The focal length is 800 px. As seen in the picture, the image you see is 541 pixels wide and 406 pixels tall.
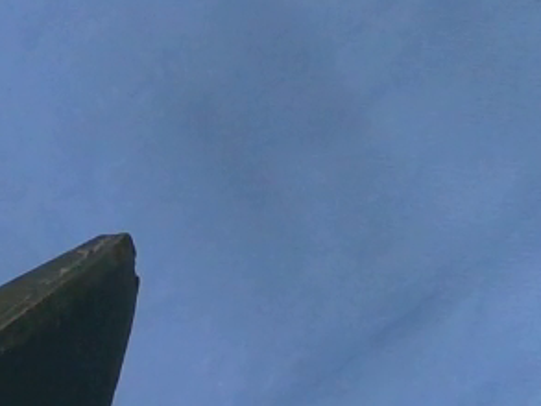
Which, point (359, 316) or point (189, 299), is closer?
point (359, 316)

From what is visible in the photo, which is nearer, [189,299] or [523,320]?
[523,320]

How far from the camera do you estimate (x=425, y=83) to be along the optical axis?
0.954 feet

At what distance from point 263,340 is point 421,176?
98 millimetres

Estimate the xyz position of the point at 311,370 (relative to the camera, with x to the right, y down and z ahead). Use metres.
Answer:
(0.018, 0.069, 0.334)

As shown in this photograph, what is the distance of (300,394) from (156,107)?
0.433ft

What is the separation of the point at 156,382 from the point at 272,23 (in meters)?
0.164

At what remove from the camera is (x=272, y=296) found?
332mm

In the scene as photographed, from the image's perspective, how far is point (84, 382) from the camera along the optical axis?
0.132 metres

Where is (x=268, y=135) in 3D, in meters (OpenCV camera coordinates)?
(0.000, -0.027, 0.317)

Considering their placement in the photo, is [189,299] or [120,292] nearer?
[120,292]

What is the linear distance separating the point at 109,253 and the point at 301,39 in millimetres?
180

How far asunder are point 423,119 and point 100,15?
5.38 inches

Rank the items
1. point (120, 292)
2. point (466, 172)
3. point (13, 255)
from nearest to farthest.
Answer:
point (120, 292) → point (466, 172) → point (13, 255)

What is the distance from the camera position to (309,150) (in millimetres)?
312

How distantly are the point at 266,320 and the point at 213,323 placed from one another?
24mm

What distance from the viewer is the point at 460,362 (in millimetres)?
311

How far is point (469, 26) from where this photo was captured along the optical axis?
28.0 cm

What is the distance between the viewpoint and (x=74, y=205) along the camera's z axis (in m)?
0.353

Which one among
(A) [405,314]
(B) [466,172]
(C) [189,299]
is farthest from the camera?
(C) [189,299]

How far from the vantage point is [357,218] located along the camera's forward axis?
0.312 m

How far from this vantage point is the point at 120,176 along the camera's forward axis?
34.2 cm

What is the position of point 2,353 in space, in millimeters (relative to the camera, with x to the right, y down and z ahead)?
(-32, 18, 104)
